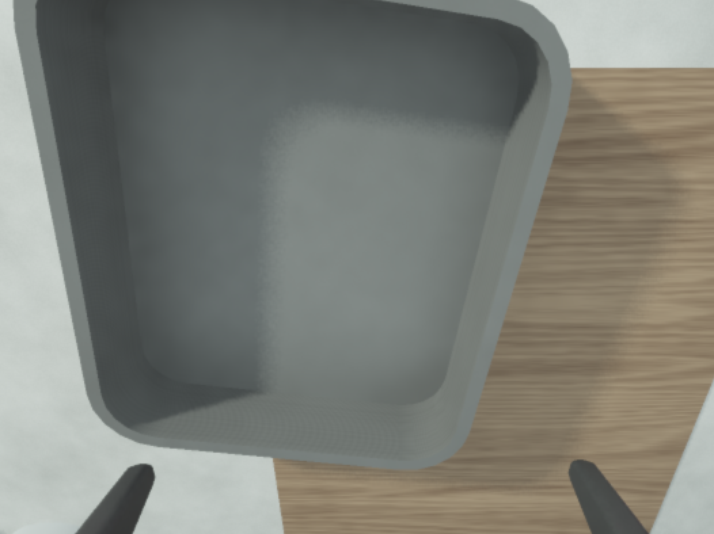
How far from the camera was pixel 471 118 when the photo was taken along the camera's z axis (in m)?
0.206

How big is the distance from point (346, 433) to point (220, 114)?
0.563 ft

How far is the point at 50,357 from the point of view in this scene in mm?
278

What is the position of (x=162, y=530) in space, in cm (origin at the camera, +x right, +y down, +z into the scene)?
(-14.2, 19.4, 34.2)

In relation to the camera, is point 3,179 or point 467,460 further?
point 467,460

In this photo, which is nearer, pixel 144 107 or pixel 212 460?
pixel 144 107

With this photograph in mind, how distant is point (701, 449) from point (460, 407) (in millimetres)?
192

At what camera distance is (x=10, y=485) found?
32.6cm

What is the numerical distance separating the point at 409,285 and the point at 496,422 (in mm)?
114

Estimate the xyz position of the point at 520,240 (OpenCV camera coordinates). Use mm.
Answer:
(65, -10, 185)

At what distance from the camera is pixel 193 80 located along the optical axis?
20.6 cm

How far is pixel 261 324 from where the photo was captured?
25.7cm

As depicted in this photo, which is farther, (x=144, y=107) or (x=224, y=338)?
(x=224, y=338)

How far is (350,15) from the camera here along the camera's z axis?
0.192 meters

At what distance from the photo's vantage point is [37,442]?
30.7cm

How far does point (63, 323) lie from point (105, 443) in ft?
0.301

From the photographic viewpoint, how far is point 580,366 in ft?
0.865

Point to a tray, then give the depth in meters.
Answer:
(288, 197), 0.225 meters
